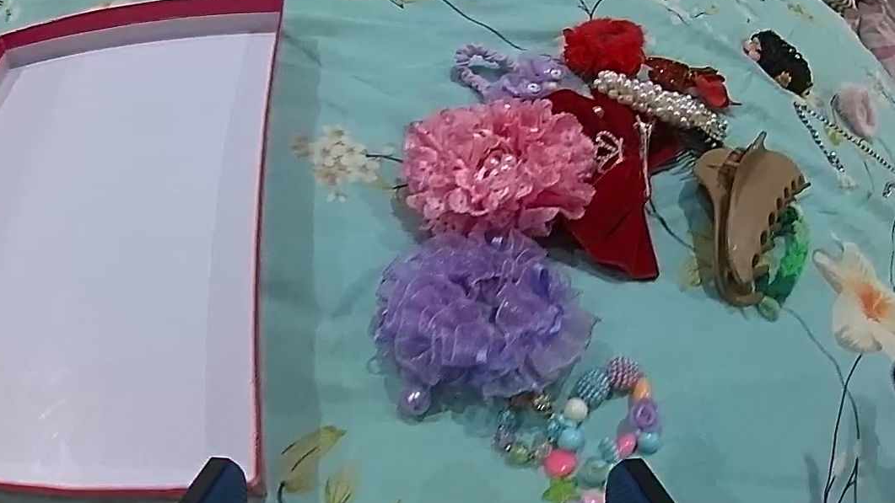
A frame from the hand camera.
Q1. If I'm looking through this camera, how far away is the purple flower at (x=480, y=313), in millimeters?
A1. 188 millimeters

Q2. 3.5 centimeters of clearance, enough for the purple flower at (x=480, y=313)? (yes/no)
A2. no

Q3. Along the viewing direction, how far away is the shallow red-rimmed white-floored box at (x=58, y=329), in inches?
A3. 7 inches

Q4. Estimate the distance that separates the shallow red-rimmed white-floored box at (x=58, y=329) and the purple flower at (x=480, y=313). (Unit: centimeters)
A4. 18 centimeters

